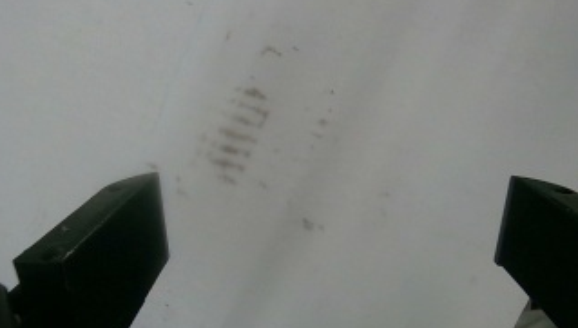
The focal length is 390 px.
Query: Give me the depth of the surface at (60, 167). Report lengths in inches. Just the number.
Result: 12.0
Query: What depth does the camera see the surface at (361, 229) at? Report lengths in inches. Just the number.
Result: 11.0
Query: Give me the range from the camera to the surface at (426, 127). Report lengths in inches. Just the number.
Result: 10.9
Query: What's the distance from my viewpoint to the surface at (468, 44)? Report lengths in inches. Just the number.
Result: 10.8
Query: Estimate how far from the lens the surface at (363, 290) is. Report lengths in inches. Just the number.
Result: 10.9
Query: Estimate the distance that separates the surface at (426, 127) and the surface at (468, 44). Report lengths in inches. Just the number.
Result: 2.5
